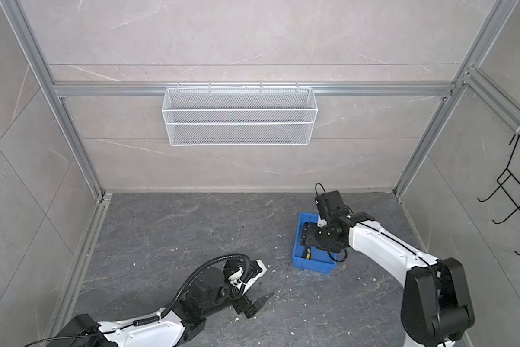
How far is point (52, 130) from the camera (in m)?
0.989
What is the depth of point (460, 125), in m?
0.959
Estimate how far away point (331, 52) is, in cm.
86.9
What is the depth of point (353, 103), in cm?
99.6
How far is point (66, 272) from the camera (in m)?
1.065
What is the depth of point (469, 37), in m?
0.852
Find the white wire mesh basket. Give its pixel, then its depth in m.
(189, 122), 0.959 m
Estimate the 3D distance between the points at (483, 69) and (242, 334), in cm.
99.3
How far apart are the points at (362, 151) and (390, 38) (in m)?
0.376
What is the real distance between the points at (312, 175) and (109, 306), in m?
0.843
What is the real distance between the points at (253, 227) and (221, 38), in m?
0.595
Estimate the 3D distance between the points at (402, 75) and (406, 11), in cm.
17.5
